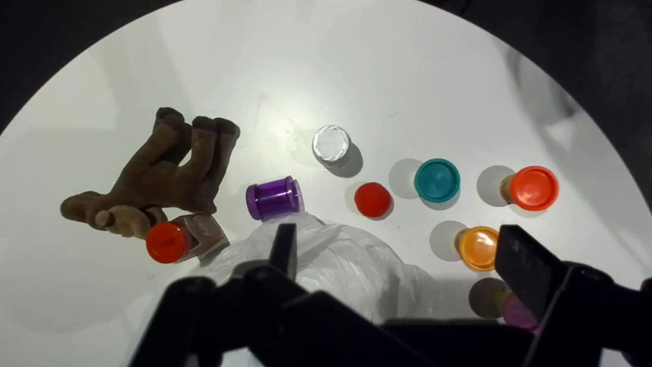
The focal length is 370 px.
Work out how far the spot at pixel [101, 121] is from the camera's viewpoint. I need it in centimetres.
51.9 centimetres.

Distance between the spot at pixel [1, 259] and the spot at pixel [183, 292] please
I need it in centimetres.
60.6 centimetres.

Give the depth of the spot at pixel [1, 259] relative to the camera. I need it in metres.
0.531 metres.

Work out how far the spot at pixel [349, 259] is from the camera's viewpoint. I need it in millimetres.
436 millimetres.

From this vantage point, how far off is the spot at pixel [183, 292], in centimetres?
10.3 centimetres.

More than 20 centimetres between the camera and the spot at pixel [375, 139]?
Yes.

